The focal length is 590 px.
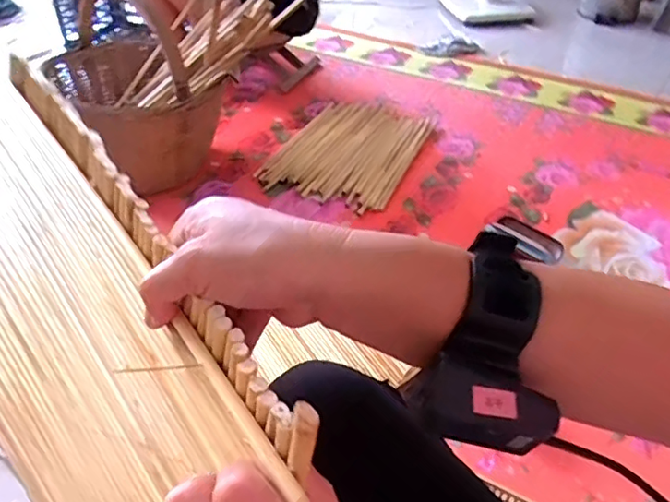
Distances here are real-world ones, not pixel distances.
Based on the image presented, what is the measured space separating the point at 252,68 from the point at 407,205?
2.350ft

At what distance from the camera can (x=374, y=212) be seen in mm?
1282

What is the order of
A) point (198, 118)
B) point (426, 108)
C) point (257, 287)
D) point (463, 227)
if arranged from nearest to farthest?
point (257, 287) → point (463, 227) → point (198, 118) → point (426, 108)

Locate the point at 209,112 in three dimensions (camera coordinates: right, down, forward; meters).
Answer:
(-0.295, -0.325, 1.375)

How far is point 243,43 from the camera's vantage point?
1.25 meters

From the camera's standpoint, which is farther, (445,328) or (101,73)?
(101,73)

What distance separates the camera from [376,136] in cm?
150.6

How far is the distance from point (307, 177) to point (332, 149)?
120 millimetres

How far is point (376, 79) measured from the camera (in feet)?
5.86

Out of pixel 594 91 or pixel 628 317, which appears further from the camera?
pixel 594 91

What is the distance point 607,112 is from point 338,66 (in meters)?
0.79

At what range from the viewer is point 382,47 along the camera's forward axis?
6.487 feet

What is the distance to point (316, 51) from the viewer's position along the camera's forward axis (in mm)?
1927

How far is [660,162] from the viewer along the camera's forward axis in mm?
1433

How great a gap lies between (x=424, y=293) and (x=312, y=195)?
1.09 metres

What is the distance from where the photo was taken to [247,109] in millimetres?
1655

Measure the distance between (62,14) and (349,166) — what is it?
1118mm

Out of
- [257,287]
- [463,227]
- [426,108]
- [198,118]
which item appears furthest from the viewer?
[426,108]

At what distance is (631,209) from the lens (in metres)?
1.31

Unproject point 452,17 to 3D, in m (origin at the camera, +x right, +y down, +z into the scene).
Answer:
(0.417, -0.830, 2.086)

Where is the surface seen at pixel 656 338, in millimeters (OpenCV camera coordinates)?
(160, 43, 292)

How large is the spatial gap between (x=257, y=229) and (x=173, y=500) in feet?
0.40

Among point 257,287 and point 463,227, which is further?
point 463,227
